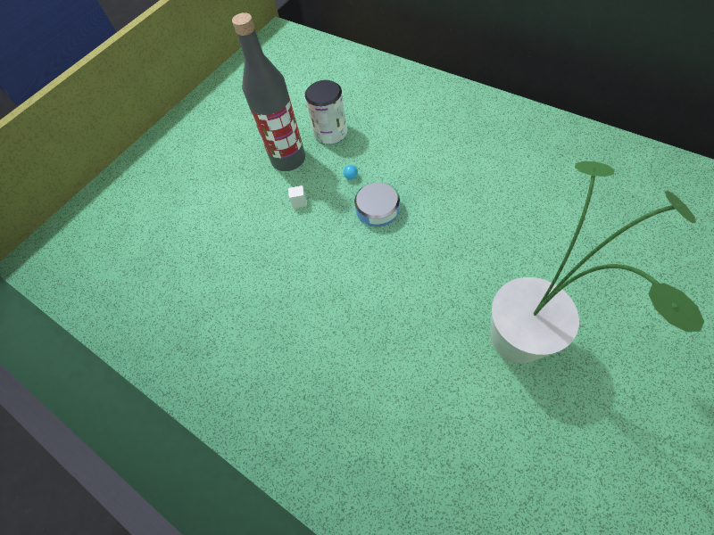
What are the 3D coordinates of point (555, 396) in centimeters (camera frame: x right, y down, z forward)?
(29.5, 19.1, 63.1)

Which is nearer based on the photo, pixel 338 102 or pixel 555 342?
pixel 555 342

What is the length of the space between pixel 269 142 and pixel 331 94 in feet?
0.501

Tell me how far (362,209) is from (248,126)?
381 millimetres

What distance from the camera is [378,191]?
800 millimetres

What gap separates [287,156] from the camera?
0.855 m

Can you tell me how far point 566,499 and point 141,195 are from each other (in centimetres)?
92.7

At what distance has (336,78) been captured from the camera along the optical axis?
1018 millimetres

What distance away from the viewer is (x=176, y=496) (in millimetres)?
350

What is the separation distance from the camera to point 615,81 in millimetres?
927

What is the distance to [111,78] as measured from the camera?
0.867m

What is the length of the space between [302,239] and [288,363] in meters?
0.238

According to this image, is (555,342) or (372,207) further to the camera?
(372,207)

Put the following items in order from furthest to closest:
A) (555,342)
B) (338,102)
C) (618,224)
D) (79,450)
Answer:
(338,102) → (618,224) → (555,342) → (79,450)

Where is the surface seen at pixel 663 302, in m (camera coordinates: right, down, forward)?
(0.235, 0.027, 0.325)

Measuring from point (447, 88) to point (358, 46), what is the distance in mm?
270

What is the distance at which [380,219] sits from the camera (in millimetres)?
779

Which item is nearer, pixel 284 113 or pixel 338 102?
pixel 284 113

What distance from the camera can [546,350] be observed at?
56.2cm

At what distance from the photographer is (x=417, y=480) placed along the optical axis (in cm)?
59.5

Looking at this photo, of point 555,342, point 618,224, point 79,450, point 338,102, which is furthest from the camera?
point 338,102

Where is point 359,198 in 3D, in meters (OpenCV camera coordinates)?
(0.004, -0.129, 0.796)

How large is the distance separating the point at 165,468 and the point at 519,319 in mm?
460
